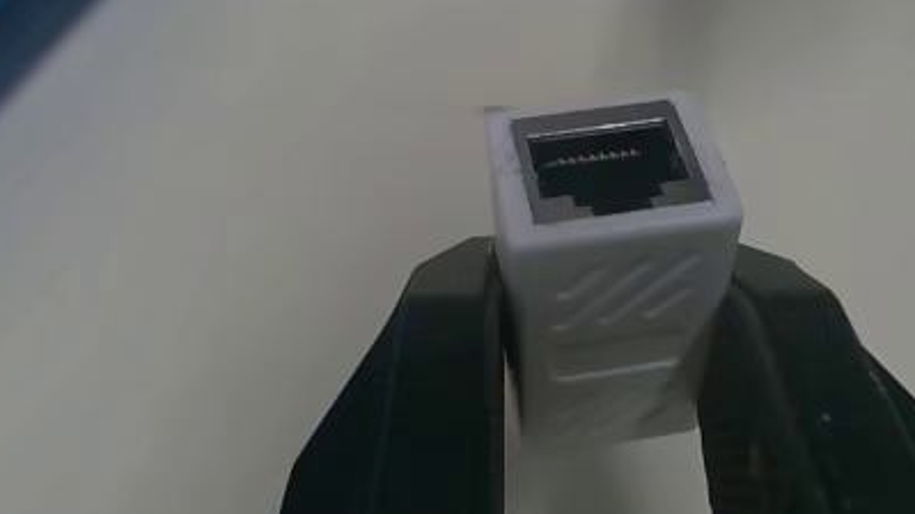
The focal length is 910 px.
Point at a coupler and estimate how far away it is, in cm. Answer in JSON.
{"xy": [611, 232], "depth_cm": 7.6}
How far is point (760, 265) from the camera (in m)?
0.086
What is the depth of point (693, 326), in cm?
8.4
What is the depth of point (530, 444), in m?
0.097
